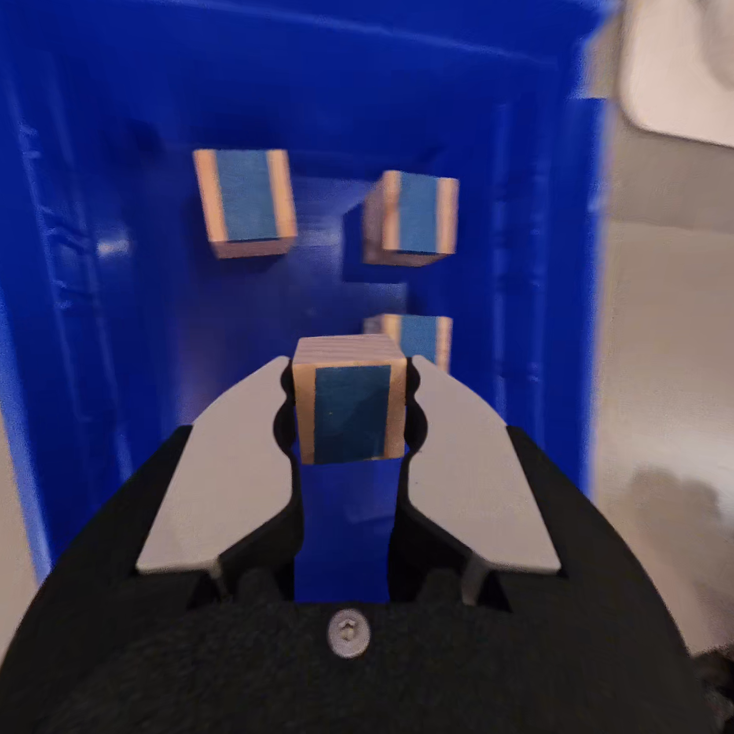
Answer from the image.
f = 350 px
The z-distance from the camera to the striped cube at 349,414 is 12 centimeters.
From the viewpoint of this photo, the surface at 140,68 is 14 centimeters away.
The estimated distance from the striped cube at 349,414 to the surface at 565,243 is 12 centimeters.
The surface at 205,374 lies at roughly 20 centimeters from the camera.
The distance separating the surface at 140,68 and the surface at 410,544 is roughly 20 centimeters.
